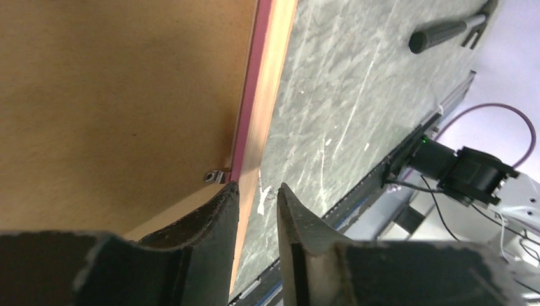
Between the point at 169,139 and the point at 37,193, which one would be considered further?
the point at 169,139

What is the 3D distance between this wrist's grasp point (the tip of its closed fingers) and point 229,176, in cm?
1.9

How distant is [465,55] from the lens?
18.78 inches

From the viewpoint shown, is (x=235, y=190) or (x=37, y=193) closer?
(x=37, y=193)

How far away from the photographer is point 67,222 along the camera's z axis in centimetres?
10.5

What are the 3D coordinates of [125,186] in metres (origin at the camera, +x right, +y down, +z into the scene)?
(-0.061, 0.013, 0.115)

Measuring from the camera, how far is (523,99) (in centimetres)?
58.6

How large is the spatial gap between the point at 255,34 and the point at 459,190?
459 millimetres

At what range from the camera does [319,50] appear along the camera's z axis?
0.179 meters

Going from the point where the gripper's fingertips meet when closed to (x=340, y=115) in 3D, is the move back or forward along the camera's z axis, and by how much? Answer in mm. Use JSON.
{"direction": "forward", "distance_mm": 97}

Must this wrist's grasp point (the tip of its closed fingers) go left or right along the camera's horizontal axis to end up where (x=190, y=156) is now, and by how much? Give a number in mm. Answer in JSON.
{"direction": "left", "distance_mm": 32}

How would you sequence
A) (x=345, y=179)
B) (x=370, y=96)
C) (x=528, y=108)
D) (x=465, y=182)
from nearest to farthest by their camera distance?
(x=370, y=96) < (x=345, y=179) < (x=465, y=182) < (x=528, y=108)

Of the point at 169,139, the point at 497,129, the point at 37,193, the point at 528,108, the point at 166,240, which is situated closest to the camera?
the point at 166,240

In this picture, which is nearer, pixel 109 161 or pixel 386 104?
pixel 109 161

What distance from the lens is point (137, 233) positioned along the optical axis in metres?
0.132

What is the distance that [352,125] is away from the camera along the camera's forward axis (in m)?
0.277

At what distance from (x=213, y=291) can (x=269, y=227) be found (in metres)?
0.179

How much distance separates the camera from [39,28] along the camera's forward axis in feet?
0.239

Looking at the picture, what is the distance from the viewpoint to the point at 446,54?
1.281 feet

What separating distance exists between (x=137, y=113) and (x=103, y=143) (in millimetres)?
16

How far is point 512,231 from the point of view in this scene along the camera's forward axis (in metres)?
0.771

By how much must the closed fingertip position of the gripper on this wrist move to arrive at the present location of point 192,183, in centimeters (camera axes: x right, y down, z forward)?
(-3.4, -0.3, -0.7)

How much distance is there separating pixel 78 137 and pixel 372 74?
0.236 meters

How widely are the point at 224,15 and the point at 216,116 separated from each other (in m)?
0.044

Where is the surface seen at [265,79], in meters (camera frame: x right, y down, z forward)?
(-0.002, -0.035, 0.127)

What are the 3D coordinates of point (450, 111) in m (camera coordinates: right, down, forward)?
(0.422, -0.100, 0.634)
